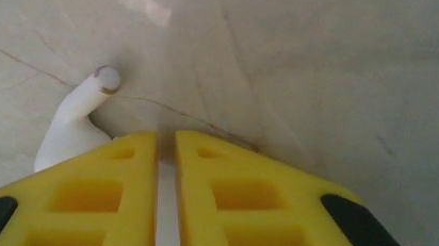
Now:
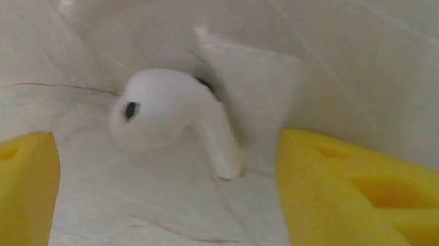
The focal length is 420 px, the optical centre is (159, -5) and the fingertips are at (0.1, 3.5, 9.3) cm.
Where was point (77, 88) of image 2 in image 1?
[213, 128]
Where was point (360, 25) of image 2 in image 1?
out of view
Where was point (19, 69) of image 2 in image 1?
[153, 85]
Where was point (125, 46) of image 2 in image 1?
[298, 105]
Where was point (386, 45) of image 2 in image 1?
out of view
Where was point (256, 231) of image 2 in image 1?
out of view
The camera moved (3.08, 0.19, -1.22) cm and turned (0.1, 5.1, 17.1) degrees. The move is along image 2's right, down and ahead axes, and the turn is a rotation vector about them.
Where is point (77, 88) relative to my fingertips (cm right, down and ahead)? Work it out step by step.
Match in image 1: (213, 128)
Lens distortion: small
Without the rotation = (213, 128) rotated by (-0.1, -5.1, -17.1) degrees = (212, 111)
Shift in x = 212 - 77 = 135 px
Pixels from centre = 212 - 159 = 53 px
Depth = (focal length * move right - pixels from centre * move ahead) / shift = (420 * 3.08 - 53 * (-1.22)) / 135 = (1293.6 - (-64.66)) / 135 = 1358.26 / 135 = 10.1 cm
Right of the camera = (x - centre x) * depth / focal length = (77 - 159) * 10.1 / 420 = -2.0 cm
Down from the camera = (y - centre y) * depth / focal length = (88 - (-5)) * 10.1 / 420 = 2.2 cm
From the fingertips = (right, down, depth) - fingertips = (-2.0, 2.2, 10.1) - (0.1, 3.5, 9.3) = (-2.1, -1.3, 0.8) cm
Between the fingers? maybe
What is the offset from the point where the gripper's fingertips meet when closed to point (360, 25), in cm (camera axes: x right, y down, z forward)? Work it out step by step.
Match in image 1: out of view, so can't triangulate
Estimated depth: about 7.5 cm
Right of the camera = (x - centre x) * depth / focal length = (360 - 159) * 7.5 / 420 = 3.6 cm
Down from the camera = (y - centre y) * depth / focal length = (25 - (-5)) * 7.5 / 420 = 0.5 cm
From the fingertips = (right, down, depth) - fingertips = (3.6, 0.5, 7.5) - (0.1, 3.5, 9.3) = (3.5, -3.0, -1.8) cm
Between the fingers? no
